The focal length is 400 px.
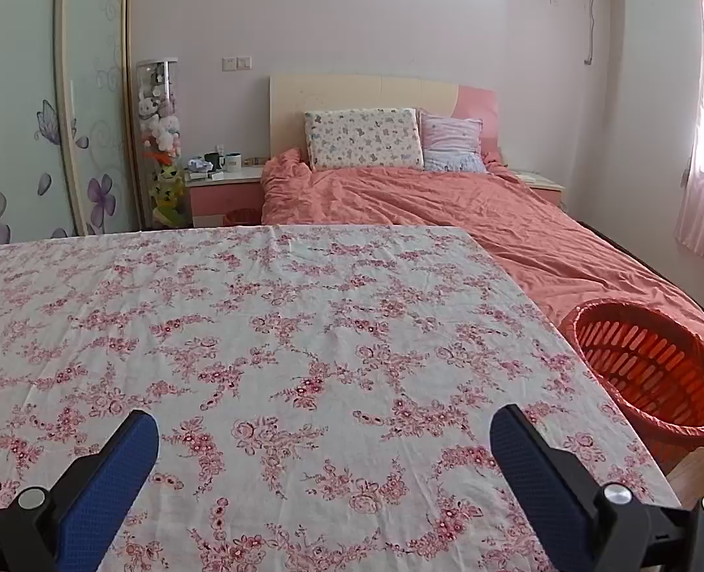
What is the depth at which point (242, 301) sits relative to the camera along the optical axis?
0.451 metres

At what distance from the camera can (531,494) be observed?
0.287 feet

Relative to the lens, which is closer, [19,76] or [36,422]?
[36,422]

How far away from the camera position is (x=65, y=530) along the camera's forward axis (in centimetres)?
5.5

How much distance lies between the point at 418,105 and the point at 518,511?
8.176 ft

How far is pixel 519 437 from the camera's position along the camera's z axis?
99 mm

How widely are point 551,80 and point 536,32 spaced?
1.290ft

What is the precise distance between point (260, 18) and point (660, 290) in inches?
96.89

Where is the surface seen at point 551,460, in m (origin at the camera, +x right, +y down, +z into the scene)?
(0.049, 0.042, 0.083)

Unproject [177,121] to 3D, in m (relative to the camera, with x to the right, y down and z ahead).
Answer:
(-1.008, -0.978, 2.054)

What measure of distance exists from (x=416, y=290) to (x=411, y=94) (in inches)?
86.62

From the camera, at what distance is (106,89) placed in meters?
1.696

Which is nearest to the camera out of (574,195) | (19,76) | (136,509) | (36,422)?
(136,509)

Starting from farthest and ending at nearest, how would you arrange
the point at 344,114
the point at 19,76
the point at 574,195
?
the point at 574,195 > the point at 344,114 > the point at 19,76

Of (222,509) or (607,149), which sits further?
(607,149)

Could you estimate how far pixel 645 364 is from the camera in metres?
0.518

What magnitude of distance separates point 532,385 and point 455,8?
270.9 centimetres

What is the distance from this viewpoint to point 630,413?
1.069ft

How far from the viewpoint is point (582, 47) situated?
238.5 centimetres

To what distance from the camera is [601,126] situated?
8.867 ft

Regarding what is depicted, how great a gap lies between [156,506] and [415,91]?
256.3 centimetres

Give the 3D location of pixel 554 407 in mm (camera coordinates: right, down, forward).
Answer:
(187, 109, 323)
